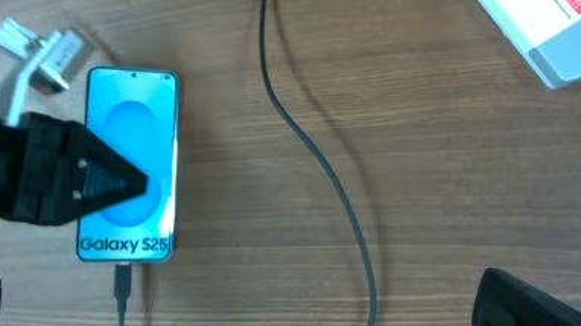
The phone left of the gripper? yes
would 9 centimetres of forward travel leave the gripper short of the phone yes
